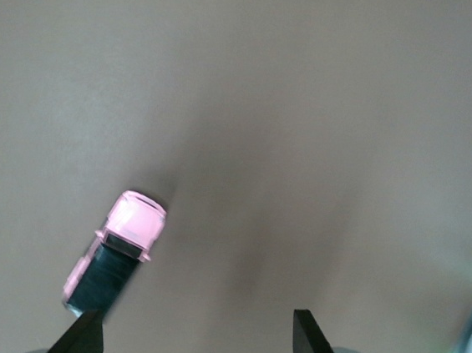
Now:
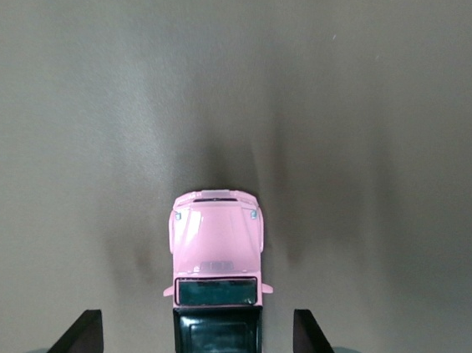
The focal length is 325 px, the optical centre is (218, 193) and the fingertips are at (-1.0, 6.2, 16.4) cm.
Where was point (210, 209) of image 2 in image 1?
[142, 206]
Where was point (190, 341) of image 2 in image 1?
[98, 260]
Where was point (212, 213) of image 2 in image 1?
[142, 208]
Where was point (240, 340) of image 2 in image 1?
[121, 271]
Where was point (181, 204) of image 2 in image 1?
[130, 195]
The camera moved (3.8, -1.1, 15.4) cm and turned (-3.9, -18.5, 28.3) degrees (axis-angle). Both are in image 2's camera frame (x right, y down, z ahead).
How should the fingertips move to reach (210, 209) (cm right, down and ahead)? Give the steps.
Match in image 1: (142, 206)
Lens distortion: small
Corrected for the turn = (142, 206) rotated by (3.9, 18.5, -28.3) degrees = (254, 193)
Disparity in x = 254 - 210 = 44 px
Pixels from centre = 254 - 218 = 36 px
Depth = (focal length * move right - pixels from centre * move ahead) / disparity = (325 * 3.8 - 36 * 15.4) / 44 = (1235 - 554.4) / 44 = 680.6 / 44 = 15.5 cm
Right of the camera = (x - centre x) * depth / focal length = (210 - 218) * 15.5 / 325 = -0.4 cm
Down from the camera = (y - centre y) * depth / focal length = (209 - 193) * 15.5 / 325 = 0.8 cm
From the fingertips = (right, down, depth) - fingertips = (-0.4, 0.8, 15.5) - (-1.0, 6.2, 16.4) = (0.6, -5.4, -0.9) cm
Is that point where the fingertips would close? no
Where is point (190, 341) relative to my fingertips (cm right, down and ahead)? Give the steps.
Match in image 1: (98, 260)
Lens distortion: small
Corrected for the turn = (98, 260) rotated by (3.9, 18.5, -28.3) degrees = (242, 256)
Disparity in y = 256 - 341 = -85 px
Pixels from centre = 256 - 193 = 63 px
Depth = (focal length * move down - pixels from centre * move ahead) / disparity = (325 * (-1.1) - 63 * 15.4) / (-85) = (-357.5 - 970.2) / (-85) = -1327.7 / (-85) = 15.6 cm
Right of the camera = (x - centre x) * depth / focal length = (190 - 218) * 15.6 / 325 = -1.3 cm
Down from the camera = (y - centre y) * depth / focal length = (341 - 193) * 15.6 / 325 = 7.1 cm
From the fingertips = (right, down, depth) - fingertips = (-1.3, 7.1, 15.6) - (-1.0, 6.2, 16.4) = (-0.3, 0.9, -0.8) cm
Is that point where the fingertips would close? yes
